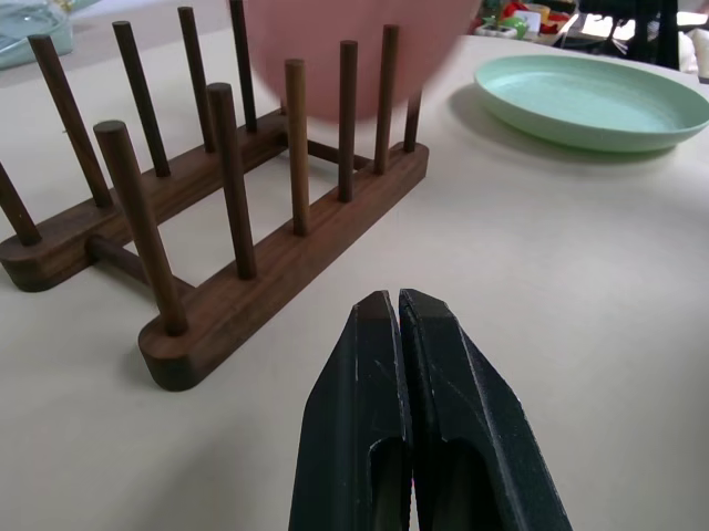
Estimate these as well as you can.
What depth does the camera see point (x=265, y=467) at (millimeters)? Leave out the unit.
146
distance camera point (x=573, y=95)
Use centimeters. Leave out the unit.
42.5
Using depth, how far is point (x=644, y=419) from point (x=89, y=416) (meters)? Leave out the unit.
0.209
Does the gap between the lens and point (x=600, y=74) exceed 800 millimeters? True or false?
False
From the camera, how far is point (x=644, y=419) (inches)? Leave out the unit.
6.5
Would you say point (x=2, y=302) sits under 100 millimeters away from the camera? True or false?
False
